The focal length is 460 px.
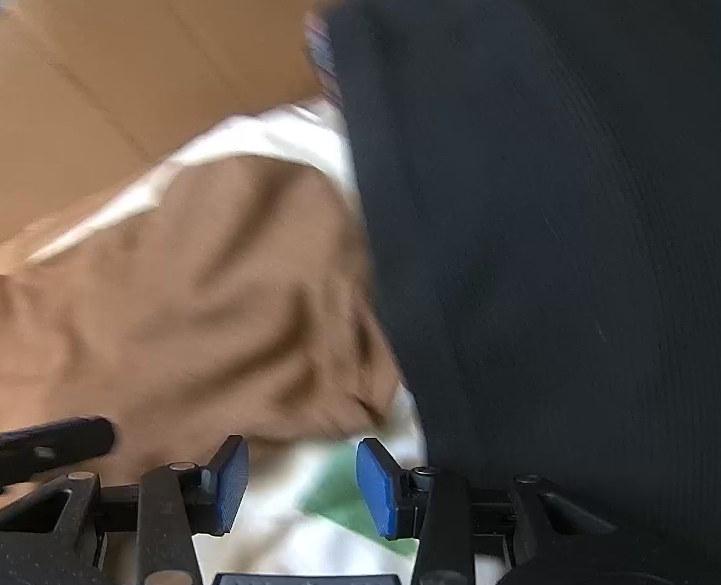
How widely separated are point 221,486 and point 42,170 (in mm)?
447

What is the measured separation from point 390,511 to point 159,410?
0.175 metres

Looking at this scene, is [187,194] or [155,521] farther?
[187,194]

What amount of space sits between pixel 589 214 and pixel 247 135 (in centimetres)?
25.5

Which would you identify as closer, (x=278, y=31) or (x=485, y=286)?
(x=485, y=286)

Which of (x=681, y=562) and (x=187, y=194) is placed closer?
(x=681, y=562)

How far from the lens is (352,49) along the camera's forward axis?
167 mm

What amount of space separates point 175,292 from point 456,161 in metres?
0.193

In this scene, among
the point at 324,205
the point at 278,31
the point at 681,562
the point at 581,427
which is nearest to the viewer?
the point at 681,562

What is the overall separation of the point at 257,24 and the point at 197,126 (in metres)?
0.110

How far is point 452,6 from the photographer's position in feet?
0.527

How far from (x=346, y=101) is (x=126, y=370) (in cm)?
19.4

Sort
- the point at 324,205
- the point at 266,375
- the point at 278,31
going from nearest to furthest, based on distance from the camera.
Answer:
the point at 266,375
the point at 324,205
the point at 278,31

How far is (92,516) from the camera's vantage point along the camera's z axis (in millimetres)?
64

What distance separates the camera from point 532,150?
130mm

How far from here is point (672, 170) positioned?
11.5 centimetres

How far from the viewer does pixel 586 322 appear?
0.117 metres

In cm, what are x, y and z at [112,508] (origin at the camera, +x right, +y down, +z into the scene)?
(-4.5, 3.9, 7.0)

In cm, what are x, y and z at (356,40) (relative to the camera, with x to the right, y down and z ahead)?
(0.1, -10.1, 16.8)

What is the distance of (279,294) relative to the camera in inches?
9.30

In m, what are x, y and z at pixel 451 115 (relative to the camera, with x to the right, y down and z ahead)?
(0.030, -0.058, 0.143)

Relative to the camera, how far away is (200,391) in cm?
22.0

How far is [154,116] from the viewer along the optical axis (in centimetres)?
34.8
